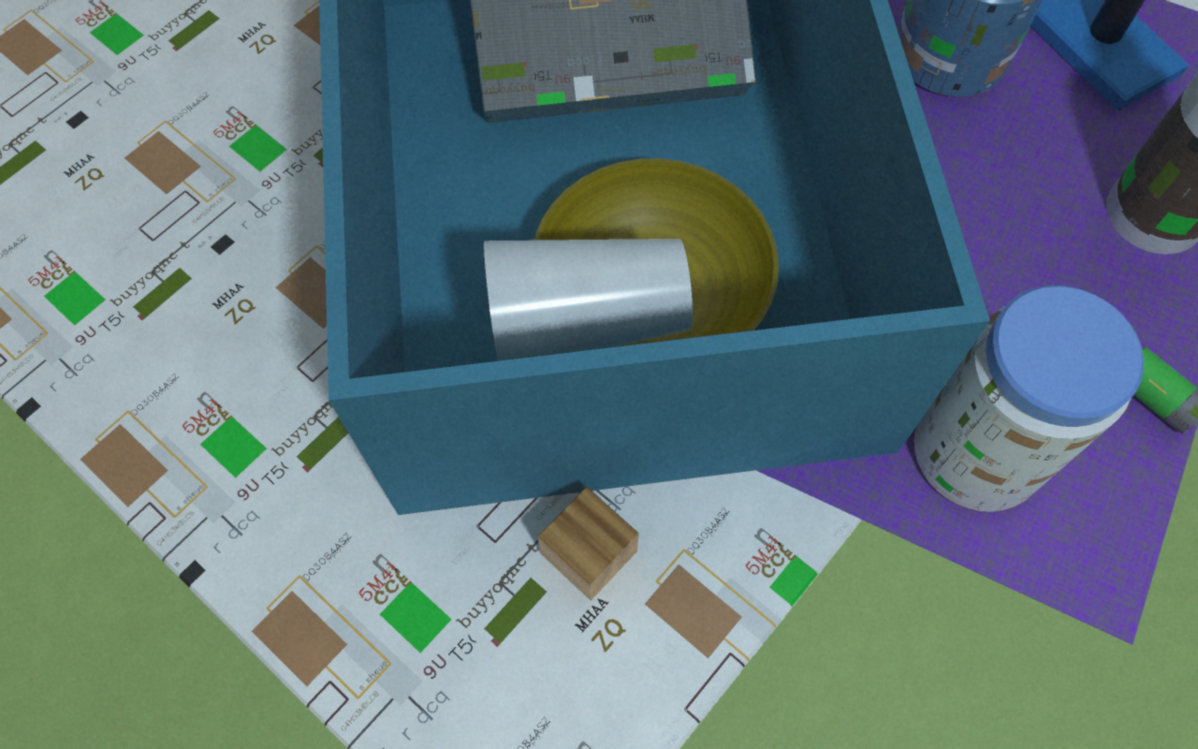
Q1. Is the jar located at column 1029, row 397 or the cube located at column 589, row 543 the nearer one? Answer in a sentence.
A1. Checking the jar located at column 1029, row 397 against the cube located at column 589, row 543, the one with less depth is the jar.

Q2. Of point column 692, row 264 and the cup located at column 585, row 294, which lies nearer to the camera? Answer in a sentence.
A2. Of point column 692, row 264 and the cup located at column 585, row 294, the one in front from the camera's view is the cup located at column 585, row 294.

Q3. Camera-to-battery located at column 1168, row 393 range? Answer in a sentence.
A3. The battery located at column 1168, row 393 is at a depth of 627 millimetres.

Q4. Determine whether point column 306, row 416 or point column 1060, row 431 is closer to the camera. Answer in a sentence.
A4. For point column 306, row 416 versus point column 1060, row 431, closer to the camera is point column 1060, row 431.

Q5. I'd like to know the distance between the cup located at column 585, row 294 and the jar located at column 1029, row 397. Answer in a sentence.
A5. The vector from the cup located at column 585, row 294 to the jar located at column 1029, row 397 has a length of 226 millimetres.

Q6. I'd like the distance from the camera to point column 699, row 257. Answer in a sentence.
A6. Relative to the camera, point column 699, row 257 sits at a depth of 688 millimetres.

